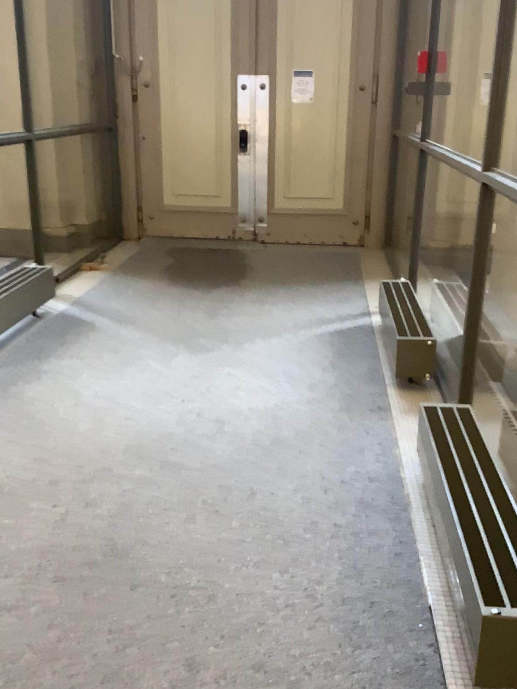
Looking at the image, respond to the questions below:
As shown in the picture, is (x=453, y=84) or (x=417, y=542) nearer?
(x=417, y=542)

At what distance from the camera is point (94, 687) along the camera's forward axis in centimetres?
183

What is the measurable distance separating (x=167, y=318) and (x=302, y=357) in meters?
1.09

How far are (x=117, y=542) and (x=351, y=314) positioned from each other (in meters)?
2.75

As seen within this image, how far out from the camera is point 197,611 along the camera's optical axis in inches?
82.2

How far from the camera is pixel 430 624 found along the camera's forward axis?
2054 millimetres

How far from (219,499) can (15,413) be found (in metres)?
1.23

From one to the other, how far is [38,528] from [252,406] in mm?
1240

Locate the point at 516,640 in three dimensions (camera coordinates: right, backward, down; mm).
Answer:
(603, -1671, 692)

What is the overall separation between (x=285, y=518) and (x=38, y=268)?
2.91 m

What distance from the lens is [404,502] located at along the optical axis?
263 centimetres

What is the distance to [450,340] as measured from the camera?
3.58 metres

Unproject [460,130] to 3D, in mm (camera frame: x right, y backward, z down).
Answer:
(1235, -4242, -1311)

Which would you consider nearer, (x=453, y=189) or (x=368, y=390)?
(x=368, y=390)

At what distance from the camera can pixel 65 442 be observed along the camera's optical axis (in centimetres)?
306

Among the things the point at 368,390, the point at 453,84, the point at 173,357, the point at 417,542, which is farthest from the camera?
the point at 453,84

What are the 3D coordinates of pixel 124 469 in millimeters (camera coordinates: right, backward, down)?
(-533, -2849, 496)

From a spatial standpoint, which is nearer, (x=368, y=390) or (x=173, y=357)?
(x=368, y=390)

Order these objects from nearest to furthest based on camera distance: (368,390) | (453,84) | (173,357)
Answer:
(368,390), (173,357), (453,84)

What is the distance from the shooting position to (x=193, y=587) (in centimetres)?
218

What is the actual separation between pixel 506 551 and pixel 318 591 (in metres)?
0.59

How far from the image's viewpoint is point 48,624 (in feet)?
6.69

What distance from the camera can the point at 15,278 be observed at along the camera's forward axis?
4.40 metres
